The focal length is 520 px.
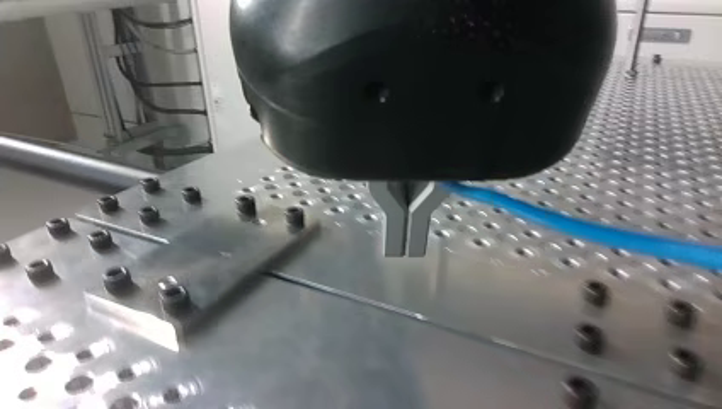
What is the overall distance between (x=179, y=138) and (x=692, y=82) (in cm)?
194.6

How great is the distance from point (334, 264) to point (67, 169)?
31.2 cm

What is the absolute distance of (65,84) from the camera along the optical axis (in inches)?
93.10

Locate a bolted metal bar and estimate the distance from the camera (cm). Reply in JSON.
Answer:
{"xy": [171, 285], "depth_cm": 20.3}

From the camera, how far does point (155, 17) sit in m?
1.967

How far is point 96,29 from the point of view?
182.5 centimetres

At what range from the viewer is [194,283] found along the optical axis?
0.208 meters

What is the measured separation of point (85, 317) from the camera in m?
0.194

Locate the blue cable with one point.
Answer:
(586,234)

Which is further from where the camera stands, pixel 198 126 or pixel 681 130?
pixel 198 126

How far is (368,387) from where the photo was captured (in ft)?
0.538

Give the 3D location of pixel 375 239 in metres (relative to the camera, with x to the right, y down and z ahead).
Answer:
(0.004, 0.009, 0.253)

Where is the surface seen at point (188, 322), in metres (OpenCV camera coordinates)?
(-0.064, 0.037, 0.187)

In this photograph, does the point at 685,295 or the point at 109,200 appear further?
the point at 109,200

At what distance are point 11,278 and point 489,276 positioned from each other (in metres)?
0.202

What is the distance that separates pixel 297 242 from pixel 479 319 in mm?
95

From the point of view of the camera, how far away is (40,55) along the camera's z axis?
7.449 feet

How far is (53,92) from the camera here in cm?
236.3

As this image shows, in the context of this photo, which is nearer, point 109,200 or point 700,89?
point 109,200
